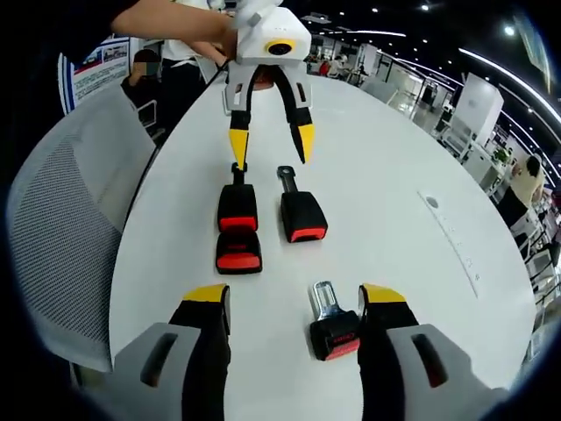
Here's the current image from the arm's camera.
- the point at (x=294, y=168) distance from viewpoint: 0.350 meters
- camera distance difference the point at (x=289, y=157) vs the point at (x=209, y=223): 0.133 meters
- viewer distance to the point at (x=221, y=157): 0.350 meters
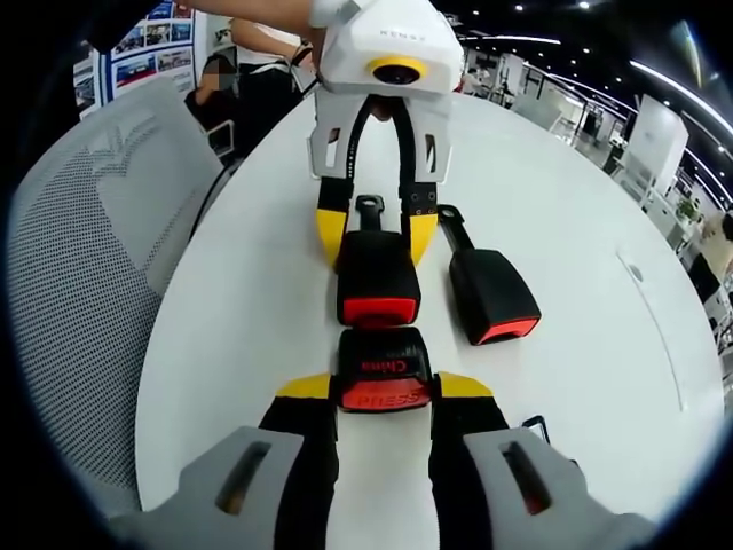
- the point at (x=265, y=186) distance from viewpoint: 0.270 meters
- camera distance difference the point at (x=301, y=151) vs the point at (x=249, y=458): 0.298 meters
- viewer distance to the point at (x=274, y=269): 0.183 meters
